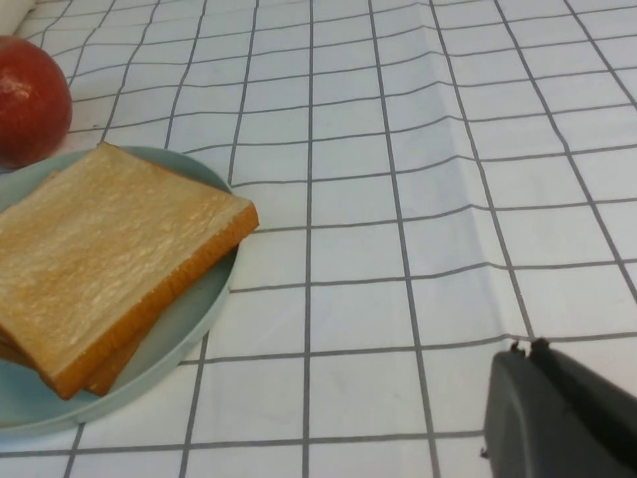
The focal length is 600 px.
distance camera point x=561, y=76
around 38.5 centimetres
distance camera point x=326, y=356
around 25.9 centimetres
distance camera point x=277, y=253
around 30.7 centimetres
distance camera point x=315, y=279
around 29.2 centimetres
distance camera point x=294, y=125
around 38.7 centimetres
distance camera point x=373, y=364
around 25.4 centimetres
